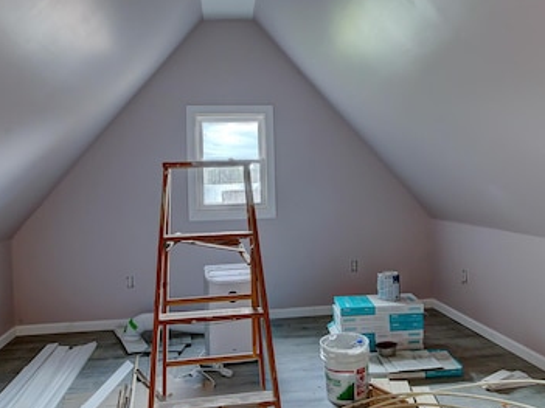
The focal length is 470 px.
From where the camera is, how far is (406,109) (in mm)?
3120

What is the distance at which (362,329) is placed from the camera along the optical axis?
3.57 m

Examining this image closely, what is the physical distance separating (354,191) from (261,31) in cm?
179

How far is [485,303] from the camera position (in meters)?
3.89

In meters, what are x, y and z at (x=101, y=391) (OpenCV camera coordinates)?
(-1.07, 1.17, 3.06)

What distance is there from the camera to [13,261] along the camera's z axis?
13.8 feet

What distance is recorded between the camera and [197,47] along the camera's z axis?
4360mm

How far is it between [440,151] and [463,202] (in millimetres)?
692

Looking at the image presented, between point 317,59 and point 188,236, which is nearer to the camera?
point 188,236

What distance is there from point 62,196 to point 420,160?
3.10m

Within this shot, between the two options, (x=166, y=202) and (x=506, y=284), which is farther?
(x=506, y=284)

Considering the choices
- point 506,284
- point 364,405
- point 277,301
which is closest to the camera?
point 364,405

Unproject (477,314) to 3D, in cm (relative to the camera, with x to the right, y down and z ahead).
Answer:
(172, 92, 401)

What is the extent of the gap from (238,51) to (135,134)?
4.04ft

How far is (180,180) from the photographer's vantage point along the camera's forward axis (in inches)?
172

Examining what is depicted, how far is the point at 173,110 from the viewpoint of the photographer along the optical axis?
171 inches

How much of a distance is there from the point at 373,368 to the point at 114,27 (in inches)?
108

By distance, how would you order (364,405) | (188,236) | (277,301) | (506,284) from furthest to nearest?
1. (277,301)
2. (506,284)
3. (364,405)
4. (188,236)

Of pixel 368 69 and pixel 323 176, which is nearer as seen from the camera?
pixel 368 69

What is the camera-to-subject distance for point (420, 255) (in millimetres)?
4750

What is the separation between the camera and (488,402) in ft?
9.17

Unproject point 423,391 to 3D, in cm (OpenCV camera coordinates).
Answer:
(86, 106, 275)

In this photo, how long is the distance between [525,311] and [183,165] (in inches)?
105
